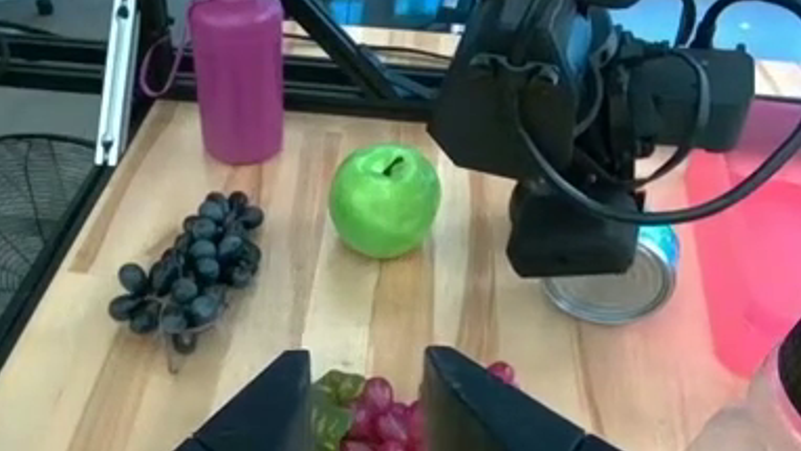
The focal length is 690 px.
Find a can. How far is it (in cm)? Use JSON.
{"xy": [604, 298], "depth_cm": 44.3}
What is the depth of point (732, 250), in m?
0.52
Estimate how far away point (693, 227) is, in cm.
54.1
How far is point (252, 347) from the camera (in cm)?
45.2
